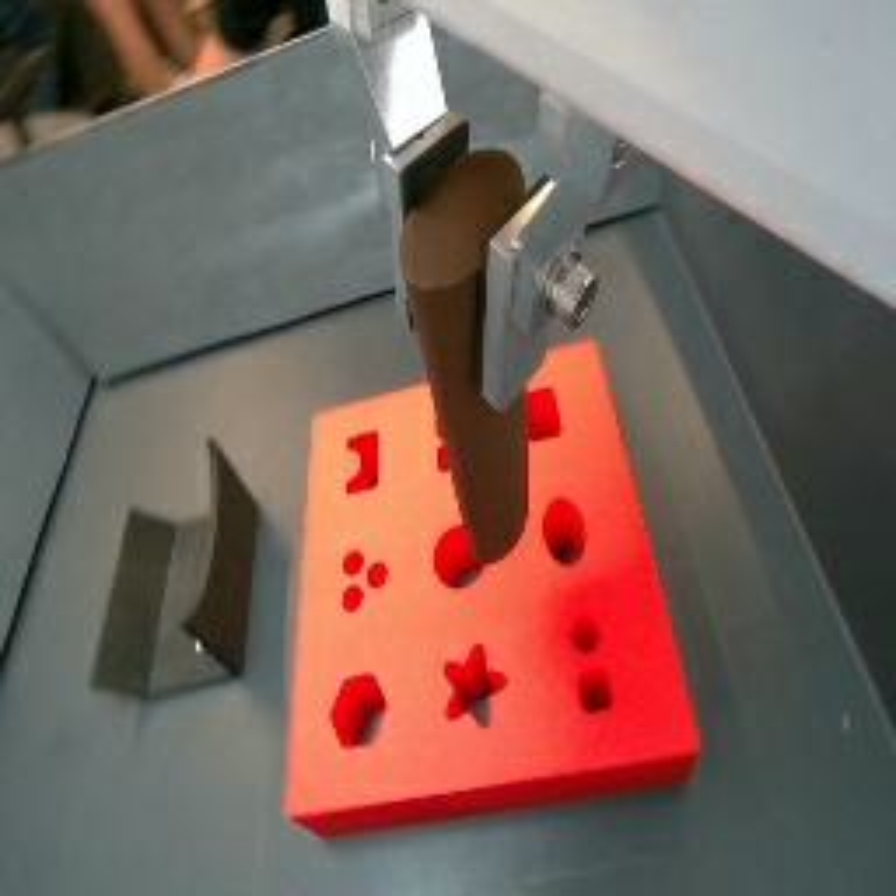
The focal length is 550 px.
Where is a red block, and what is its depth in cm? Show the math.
Location: (530, 666)
Edges: (300, 627), (654, 556)
Apparent size = √((654 − 300)² + (627 − 556)²) = 361 px
Actual size ≈ 22.7 cm
Depth = focal length × actual size / apparent size = 550 × 22.7 / 361 = 34.6 cm
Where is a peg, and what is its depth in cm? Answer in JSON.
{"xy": [467, 386], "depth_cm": 15.5}
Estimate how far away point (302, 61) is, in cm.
55.8
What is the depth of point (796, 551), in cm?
36.0
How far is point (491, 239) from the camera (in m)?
0.117
